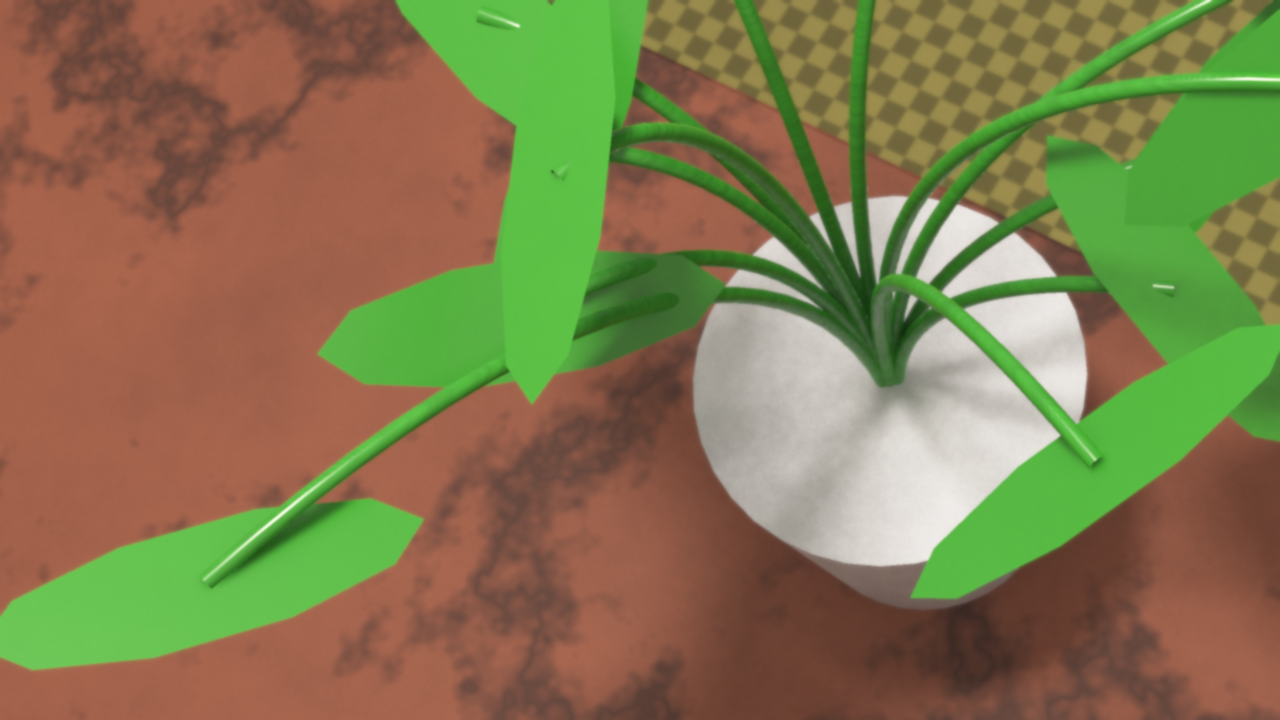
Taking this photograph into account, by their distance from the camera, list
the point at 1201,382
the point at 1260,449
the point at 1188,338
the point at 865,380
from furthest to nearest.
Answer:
the point at 1260,449, the point at 865,380, the point at 1188,338, the point at 1201,382

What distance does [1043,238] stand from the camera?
0.877 m

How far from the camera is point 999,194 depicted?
5.291 feet

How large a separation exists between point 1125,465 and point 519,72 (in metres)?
0.165

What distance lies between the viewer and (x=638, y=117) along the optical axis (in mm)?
919

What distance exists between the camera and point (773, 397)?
0.773 metres

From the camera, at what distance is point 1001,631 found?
2.740ft

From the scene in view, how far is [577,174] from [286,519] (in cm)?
9.4

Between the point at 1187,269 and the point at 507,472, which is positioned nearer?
the point at 1187,269

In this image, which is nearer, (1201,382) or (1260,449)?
(1201,382)

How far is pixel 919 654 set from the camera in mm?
838

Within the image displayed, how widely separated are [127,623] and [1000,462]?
263mm

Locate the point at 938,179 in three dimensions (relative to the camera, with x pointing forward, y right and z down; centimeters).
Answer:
(63.9, 6.6, -4.0)

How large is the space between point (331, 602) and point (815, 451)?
18.8cm

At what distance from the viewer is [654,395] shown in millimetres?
883

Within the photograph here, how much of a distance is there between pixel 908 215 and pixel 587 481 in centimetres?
24.1

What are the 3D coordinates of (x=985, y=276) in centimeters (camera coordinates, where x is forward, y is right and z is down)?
(77.4, 9.2, -2.2)

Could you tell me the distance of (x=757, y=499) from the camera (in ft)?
2.506

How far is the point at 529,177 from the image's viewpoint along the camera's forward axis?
22.57 inches

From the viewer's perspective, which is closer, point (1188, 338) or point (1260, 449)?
point (1188, 338)

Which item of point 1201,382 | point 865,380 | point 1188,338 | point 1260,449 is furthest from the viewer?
point 1260,449

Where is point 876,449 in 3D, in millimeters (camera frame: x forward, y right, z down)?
(762, 62, 24)

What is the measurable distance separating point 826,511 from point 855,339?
0.053m
